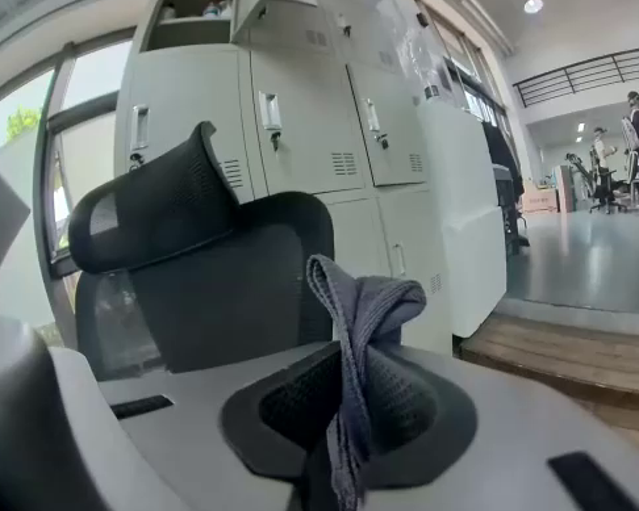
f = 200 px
How far into the scene is the grey cloth at pixel (355, 313), counting from the camera?
(A) 104 millimetres (B) 63 millimetres
=> A
How far into the scene is the spot at (331, 160), counting from the camera?
(A) 488 millimetres (B) 767 millimetres
=> A
How far into the scene is the spot at (184, 260), counting from the camera?
(A) 2143 millimetres (B) 255 millimetres (C) 518 millimetres (D) 1054 millimetres
=> B
How far into the scene is the spot at (214, 354), counting from the camera?
(A) 130 millimetres (B) 232 millimetres
=> B
How far into the scene is the spot at (267, 292), counting from the camera?
(A) 227 millimetres (B) 445 millimetres
=> A
How far into the scene is the spot at (387, 222), counting from the camera?
(A) 567 millimetres (B) 818 millimetres
=> A
Where along the depth axis is the spot at (175, 204), counting from the camera?
(A) 235 millimetres (B) 112 millimetres
=> A
